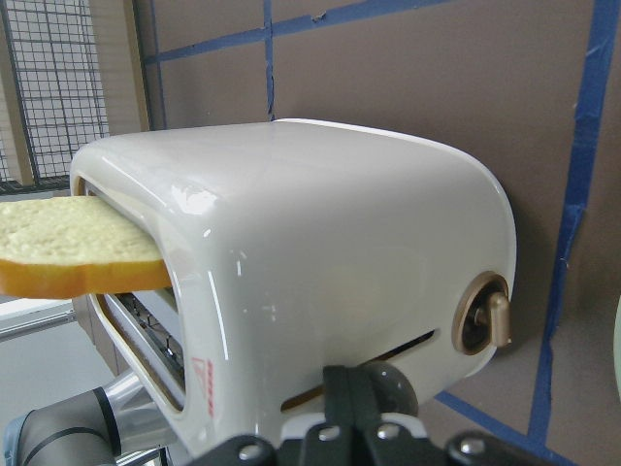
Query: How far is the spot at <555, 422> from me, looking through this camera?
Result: 23cm
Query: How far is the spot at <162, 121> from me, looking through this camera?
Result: 57cm
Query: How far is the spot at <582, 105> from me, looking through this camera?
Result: 19cm
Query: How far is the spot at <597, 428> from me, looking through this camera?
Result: 22cm
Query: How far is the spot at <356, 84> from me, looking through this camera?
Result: 30cm
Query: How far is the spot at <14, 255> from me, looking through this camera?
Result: 16cm
